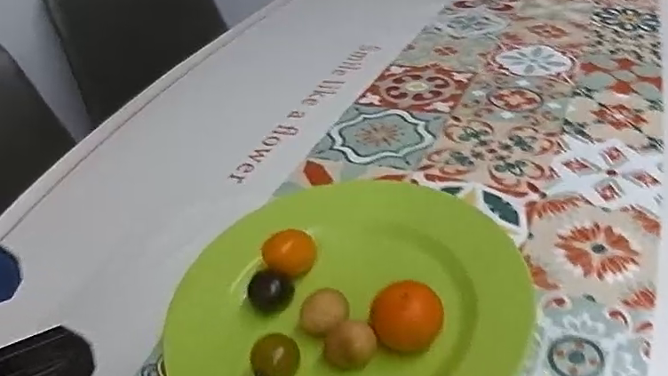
Which way would a fan aimed from the smaller orange at [290, 250] at the larger orange at [409, 314] push the air, right or left as seen by the camera? -> right
A mislabeled point sits on the larger orange at [409, 314] although it was supposed to mark the smaller orange at [290, 250]. Is the mistake an offset to the right or left? -> right
